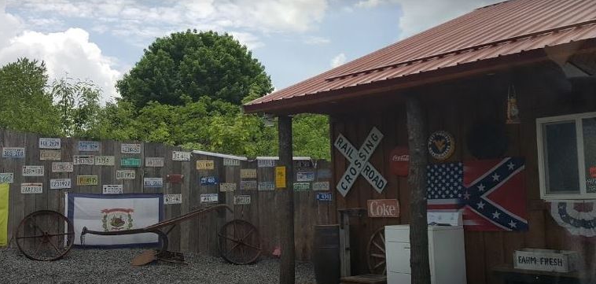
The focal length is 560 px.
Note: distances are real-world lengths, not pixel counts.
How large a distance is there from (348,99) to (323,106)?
1047 millimetres

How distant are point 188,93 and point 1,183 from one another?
17614 mm

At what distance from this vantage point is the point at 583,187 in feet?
20.0

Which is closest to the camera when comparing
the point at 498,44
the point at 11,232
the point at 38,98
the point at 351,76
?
the point at 498,44

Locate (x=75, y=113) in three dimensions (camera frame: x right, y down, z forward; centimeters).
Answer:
(-711, -90, 1784)

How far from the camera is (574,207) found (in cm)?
617

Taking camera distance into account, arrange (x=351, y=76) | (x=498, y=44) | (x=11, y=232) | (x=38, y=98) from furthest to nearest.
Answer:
(x=38, y=98) → (x=11, y=232) → (x=351, y=76) → (x=498, y=44)

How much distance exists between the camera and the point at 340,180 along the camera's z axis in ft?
28.9

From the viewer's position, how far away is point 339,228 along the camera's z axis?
8.19 meters

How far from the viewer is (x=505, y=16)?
8.19m

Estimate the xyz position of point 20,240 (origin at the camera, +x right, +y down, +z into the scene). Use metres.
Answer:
(-4.71, 1.67, 9.42)

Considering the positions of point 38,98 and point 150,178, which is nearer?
point 150,178

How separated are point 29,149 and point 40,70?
24.1 meters

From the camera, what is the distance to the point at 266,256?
11.7 m

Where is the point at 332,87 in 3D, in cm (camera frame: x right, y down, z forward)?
(42, -67, 704)

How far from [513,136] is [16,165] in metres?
7.95

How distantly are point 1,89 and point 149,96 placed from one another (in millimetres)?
7670

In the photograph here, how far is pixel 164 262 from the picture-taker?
9.92 meters

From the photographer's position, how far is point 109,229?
33.8 feet

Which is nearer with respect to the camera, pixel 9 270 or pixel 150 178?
pixel 9 270

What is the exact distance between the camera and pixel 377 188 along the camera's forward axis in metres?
8.24

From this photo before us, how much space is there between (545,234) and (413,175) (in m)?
1.64

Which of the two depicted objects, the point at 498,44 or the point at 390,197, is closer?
the point at 498,44
